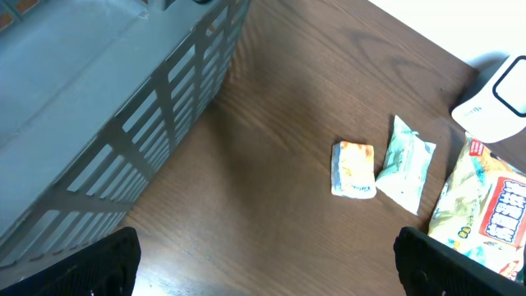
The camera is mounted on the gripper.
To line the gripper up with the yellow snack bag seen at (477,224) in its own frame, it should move 0.280 metres right and 0.170 metres down.
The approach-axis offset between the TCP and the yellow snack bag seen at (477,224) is 0.197 metres.
